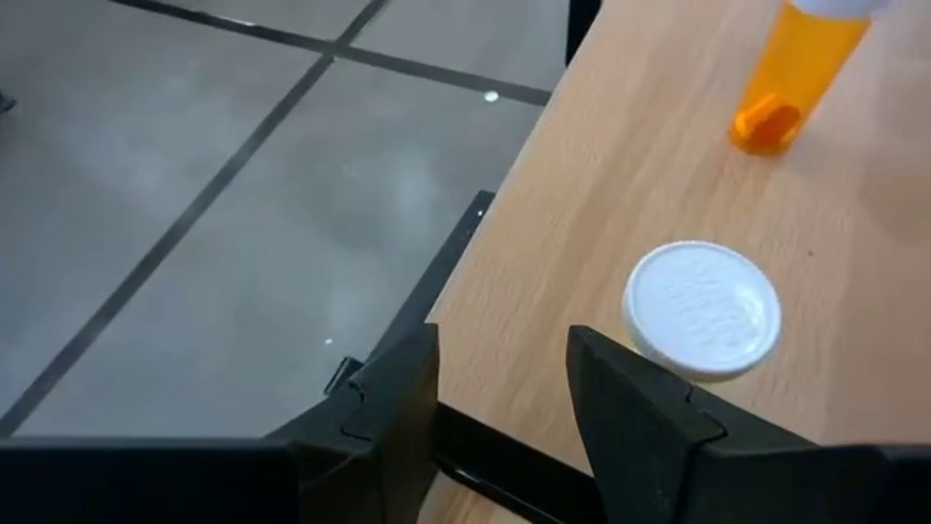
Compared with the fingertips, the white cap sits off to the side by 3 cm to the right.
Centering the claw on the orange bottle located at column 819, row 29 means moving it 9 cm to the right and 7 cm up.
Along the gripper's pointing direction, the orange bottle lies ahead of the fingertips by 5 cm.
